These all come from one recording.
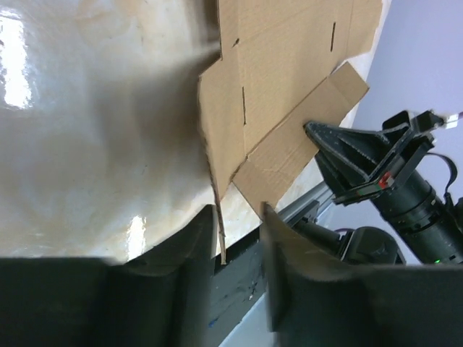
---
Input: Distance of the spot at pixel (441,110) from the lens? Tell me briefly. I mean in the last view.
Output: Close to 21.8 in.
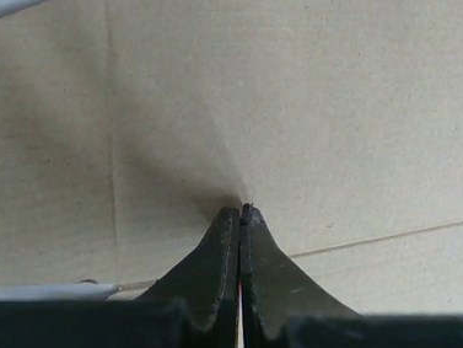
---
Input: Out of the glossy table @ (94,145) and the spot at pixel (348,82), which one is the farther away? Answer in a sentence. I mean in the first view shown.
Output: The spot at pixel (348,82) is further.
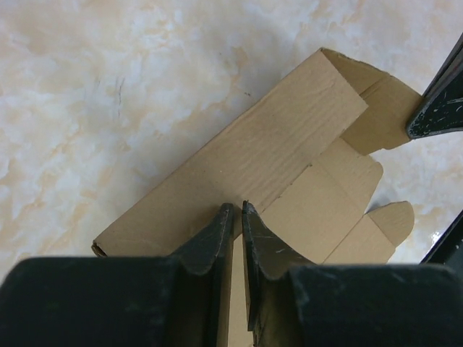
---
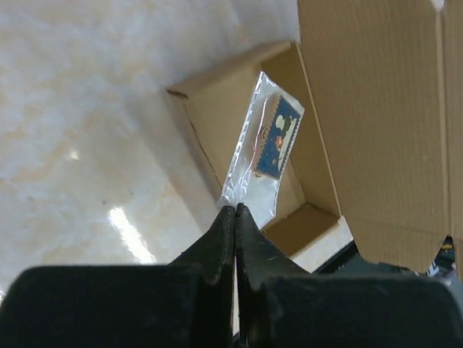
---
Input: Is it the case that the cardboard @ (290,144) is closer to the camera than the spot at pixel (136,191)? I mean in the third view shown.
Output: Yes
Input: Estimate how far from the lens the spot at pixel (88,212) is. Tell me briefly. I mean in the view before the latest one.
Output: Looks like 8.7 in.
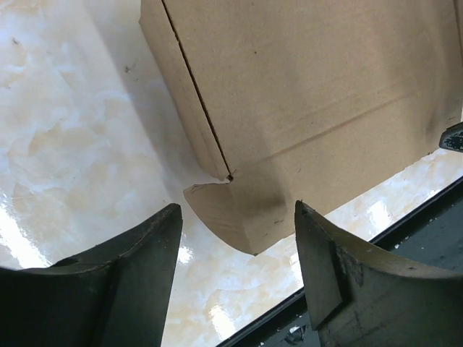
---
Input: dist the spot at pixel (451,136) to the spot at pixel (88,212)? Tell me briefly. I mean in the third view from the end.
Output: Straight line: 15.0 in.
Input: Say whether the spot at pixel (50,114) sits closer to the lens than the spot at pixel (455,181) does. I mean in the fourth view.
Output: No
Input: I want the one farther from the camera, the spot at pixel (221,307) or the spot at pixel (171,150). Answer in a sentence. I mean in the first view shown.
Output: I think the spot at pixel (221,307).
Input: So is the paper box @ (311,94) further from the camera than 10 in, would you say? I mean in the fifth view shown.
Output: No
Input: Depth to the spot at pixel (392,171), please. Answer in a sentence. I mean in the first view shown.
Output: It's 10.5 in away.
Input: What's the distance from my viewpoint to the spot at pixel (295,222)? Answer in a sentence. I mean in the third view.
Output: I'd estimate 10.2 in.
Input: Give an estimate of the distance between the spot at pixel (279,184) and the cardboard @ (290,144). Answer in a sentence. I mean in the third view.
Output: It's about 0.9 in.
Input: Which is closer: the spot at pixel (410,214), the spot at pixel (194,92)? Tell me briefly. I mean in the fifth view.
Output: The spot at pixel (194,92).
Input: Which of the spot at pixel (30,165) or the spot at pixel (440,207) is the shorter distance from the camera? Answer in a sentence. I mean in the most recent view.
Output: The spot at pixel (30,165) is nearer.
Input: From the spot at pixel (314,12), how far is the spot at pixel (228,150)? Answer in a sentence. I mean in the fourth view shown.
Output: They're about 5.9 in apart.
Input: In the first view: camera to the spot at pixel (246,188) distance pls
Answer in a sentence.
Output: It's about 9.0 in away.
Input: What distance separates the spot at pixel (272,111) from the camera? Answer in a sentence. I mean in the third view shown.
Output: The depth is 6.5 in.
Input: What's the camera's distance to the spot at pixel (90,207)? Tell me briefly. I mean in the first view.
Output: Approximately 5.0 in.
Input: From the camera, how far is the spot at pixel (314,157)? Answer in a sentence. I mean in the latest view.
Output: The depth is 6.1 in.
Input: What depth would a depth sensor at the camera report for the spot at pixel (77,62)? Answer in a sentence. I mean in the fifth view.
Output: Its depth is about 6.0 in.
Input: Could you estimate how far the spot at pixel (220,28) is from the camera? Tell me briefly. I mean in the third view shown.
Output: 10.4 in from the camera.
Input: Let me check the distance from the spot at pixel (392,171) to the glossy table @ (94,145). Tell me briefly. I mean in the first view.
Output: Estimated: 10.1 in.
